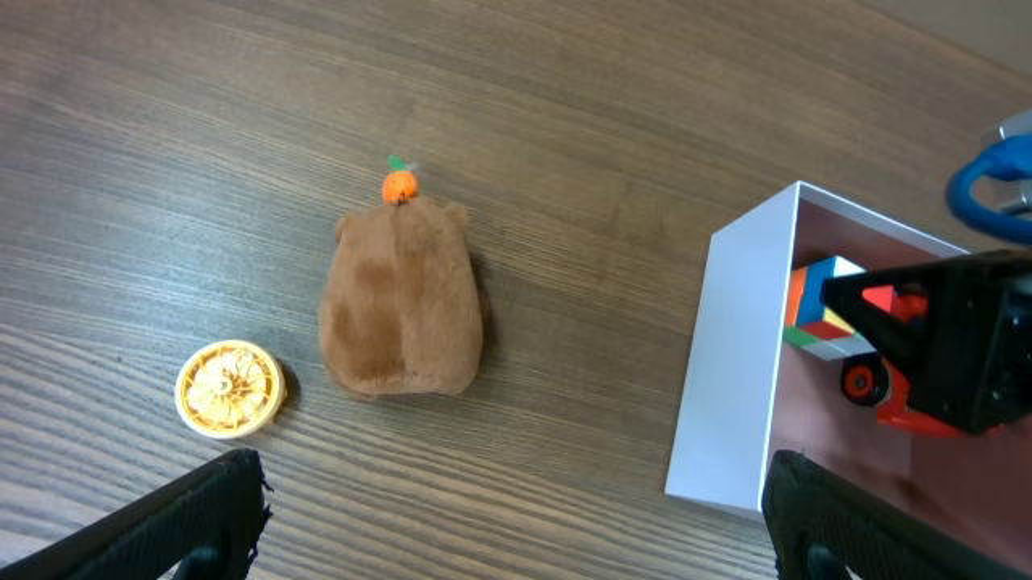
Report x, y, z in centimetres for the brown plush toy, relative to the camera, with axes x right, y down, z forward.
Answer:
(-5.6, 0.3, 24.9)
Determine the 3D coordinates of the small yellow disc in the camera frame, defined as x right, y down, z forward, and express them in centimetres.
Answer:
(-14.9, 5.1, 27.1)
